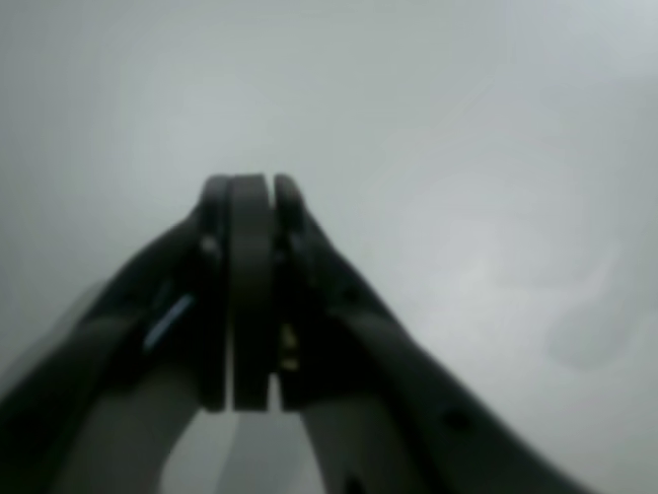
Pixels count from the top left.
Query: Give me the range from the camera to point (282, 76). [millimetres] Tell me briefly.
Result: 198 millimetres, roughly.
Query: Depth reading at point (531, 190)? [millimetres] Tell me briefly.
Result: About 207 millimetres.
Query: What's the range from the camera to point (506, 71)? [millimetres] Tell me briefly.
Result: 215 millimetres or so.
Query: Looking at this photo, what's the depth of point (496, 227)? [millimetres] Answer in a sentence.
Result: The camera is 201 millimetres from point (496, 227).
Query: How far away does point (409, 143) sit from the point where this was shot? [millimetres] Answer in a sentence.
Result: Its depth is about 202 millimetres.
Query: Find the distance between point (567, 410) and the camera. [millimetres] Answer in a sentence.
Result: It's 190 millimetres away.
